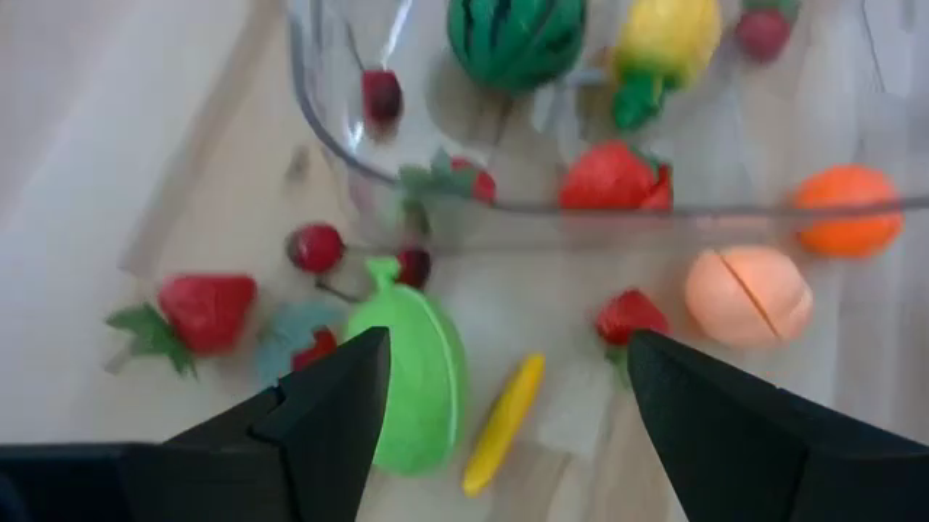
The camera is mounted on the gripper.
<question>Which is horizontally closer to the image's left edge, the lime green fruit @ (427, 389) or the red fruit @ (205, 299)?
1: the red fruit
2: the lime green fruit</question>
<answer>1: the red fruit</answer>
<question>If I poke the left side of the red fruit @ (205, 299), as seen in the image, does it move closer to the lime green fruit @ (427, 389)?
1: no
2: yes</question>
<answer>2: yes</answer>
